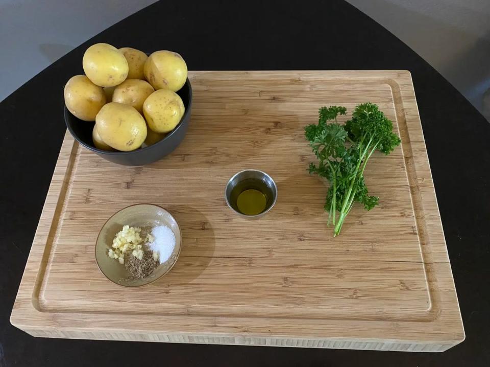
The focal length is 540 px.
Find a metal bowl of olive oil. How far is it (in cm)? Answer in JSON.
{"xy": [250, 193], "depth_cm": 67.0}
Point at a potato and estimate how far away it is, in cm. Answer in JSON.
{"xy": [121, 127], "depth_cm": 59.7}
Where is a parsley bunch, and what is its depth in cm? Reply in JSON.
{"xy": [348, 155], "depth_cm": 64.5}
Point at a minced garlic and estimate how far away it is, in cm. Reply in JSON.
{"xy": [128, 244], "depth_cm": 63.1}
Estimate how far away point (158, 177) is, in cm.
68.7
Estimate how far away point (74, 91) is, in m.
0.61
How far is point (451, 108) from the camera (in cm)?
77.0
